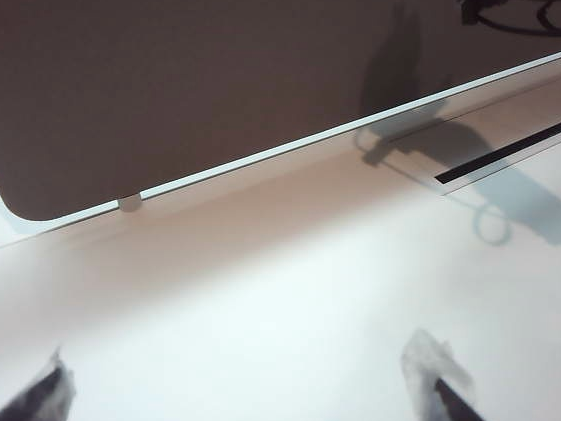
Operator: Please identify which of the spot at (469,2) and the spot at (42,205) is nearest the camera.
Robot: The spot at (469,2)
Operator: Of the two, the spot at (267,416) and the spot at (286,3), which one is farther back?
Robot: The spot at (286,3)
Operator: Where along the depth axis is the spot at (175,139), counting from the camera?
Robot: Roughly 43.7 centimetres
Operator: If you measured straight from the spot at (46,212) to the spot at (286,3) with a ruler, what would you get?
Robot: Roughly 28.8 centimetres
